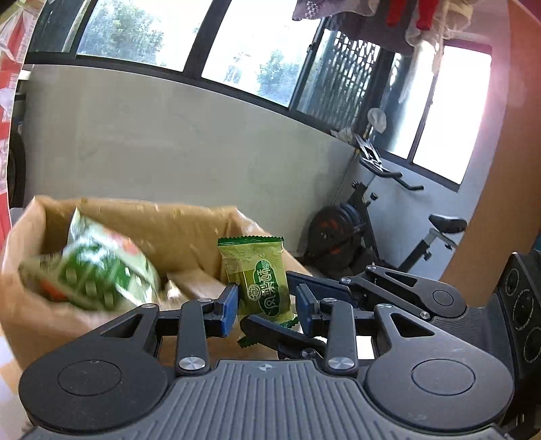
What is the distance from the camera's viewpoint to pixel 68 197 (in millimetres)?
1007

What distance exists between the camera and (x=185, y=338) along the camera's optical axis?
0.073 metres

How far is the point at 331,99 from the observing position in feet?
5.721

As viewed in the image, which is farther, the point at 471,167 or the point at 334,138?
the point at 334,138

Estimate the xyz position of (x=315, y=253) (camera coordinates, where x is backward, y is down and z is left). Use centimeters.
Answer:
(-180.1, 17.1, -35.4)

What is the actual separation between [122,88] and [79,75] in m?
0.252

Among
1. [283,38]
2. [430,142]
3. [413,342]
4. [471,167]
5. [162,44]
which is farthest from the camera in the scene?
[430,142]

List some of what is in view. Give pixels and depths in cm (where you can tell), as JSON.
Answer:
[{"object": "blurred green snack bag", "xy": [98, 273]}, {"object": "small green snack packet", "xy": [260, 271], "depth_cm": 14.0}, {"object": "cardboard box", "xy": [189, 220], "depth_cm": 33.0}, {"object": "exercise bike", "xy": [372, 244], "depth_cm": 139.5}]

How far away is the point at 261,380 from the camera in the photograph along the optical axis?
0.179 ft

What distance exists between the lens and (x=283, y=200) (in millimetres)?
1743

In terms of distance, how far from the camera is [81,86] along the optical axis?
2.669ft

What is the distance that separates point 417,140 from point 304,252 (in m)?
1.273

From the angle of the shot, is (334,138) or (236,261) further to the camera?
(334,138)

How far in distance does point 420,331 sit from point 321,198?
74.76 inches

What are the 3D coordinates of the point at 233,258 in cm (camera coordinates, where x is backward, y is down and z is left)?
(-13.9, 1.6, 1.9)

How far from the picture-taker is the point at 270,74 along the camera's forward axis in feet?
4.652

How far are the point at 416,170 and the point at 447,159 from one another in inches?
10.48

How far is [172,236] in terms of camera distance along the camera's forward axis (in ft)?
1.048
